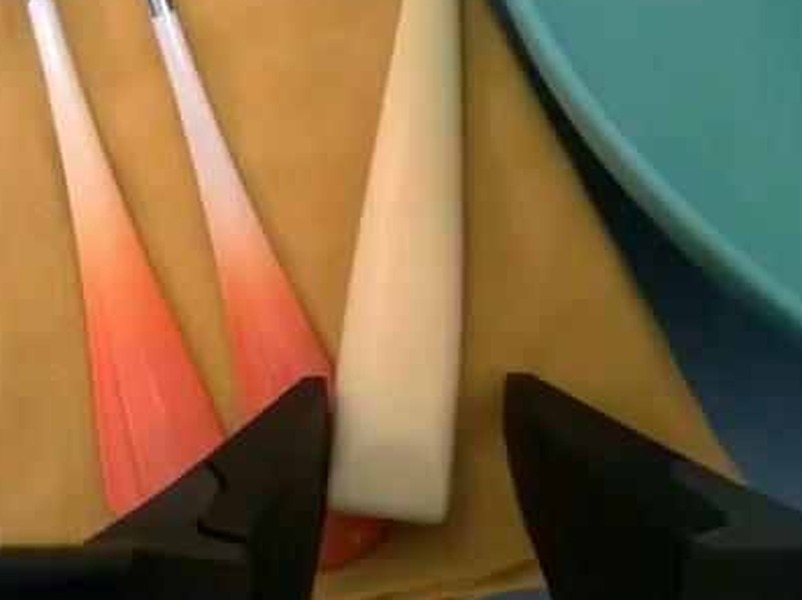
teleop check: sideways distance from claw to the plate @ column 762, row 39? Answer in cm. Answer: 6.8cm right
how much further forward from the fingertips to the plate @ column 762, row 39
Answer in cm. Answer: approximately 3.6cm
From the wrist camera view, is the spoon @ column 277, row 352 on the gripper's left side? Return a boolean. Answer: true
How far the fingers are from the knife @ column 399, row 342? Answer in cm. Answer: approximately 1.2cm
